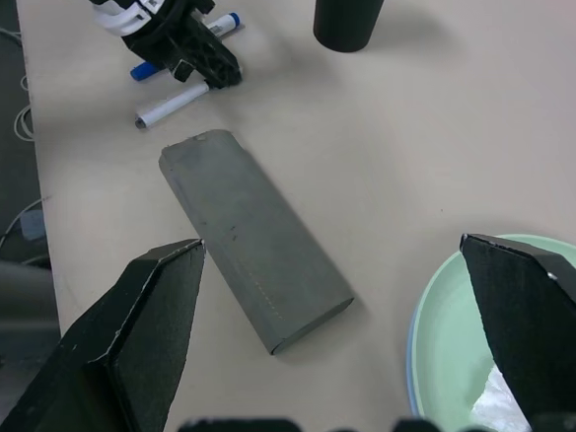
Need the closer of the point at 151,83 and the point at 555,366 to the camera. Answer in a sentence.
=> Comparing the point at 151,83 and the point at 555,366, the smaller distance from the camera belongs to the point at 555,366.
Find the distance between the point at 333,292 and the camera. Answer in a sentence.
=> As far as I can tell, the point at 333,292 is 22.8 centimetres from the camera.
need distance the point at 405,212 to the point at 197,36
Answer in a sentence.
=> The point at 405,212 and the point at 197,36 sit about 21.2 centimetres from each other.
